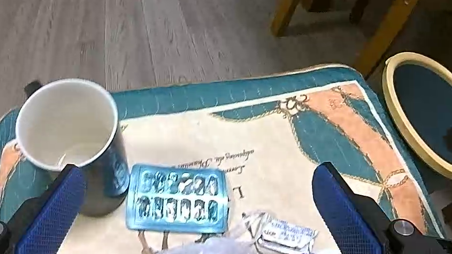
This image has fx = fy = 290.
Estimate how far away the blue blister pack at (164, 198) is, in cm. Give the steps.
True size ≈ 9.7 cm
Opposite edges: (127, 196), (228, 202)
Size in pixels = √((228 − 127)² + (202 − 196)²) = 101 px
Depth = focal length × true size ÷ size in pixels = 290 × 9.7 ÷ 101 = 27.9 cm
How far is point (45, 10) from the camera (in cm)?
84.3
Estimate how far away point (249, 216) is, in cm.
27.6
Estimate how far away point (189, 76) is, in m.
0.712
